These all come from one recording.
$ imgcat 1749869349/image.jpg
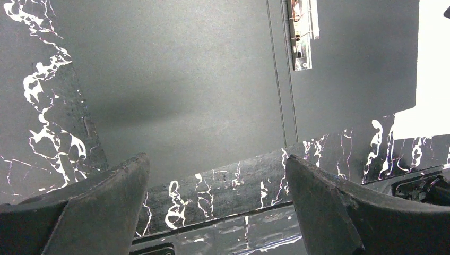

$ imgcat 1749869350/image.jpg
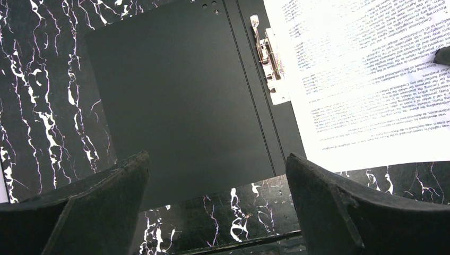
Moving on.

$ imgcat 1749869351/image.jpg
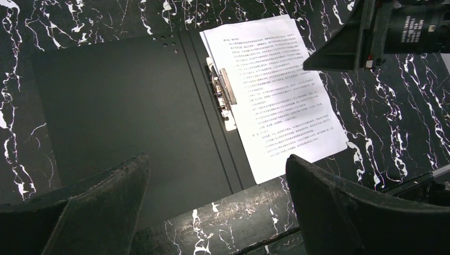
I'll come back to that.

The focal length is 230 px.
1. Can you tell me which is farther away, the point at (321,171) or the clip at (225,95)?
The clip at (225,95).
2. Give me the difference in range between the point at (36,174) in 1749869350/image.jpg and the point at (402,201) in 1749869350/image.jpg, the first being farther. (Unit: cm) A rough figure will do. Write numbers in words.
Thirty-one centimetres.
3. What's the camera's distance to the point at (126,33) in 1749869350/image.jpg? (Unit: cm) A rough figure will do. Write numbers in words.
Thirty-seven centimetres.
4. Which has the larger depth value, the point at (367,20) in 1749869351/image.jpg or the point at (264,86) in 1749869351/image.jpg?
The point at (264,86) in 1749869351/image.jpg.
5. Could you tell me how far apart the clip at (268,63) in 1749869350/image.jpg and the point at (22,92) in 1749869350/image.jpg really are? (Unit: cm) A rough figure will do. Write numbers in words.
Forty-one centimetres.
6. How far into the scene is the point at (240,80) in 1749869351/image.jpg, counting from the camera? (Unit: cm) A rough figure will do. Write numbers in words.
Forty-two centimetres.
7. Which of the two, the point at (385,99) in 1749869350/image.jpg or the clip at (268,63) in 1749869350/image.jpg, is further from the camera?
The clip at (268,63) in 1749869350/image.jpg.
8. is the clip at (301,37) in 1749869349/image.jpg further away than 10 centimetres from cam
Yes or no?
Yes.
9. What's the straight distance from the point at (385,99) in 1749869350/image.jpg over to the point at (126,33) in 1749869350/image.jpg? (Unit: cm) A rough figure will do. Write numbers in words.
Thirty-nine centimetres.
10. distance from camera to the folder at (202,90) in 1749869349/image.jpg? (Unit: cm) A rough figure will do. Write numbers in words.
Twenty-eight centimetres.
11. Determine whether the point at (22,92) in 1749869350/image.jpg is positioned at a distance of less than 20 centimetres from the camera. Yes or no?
No.
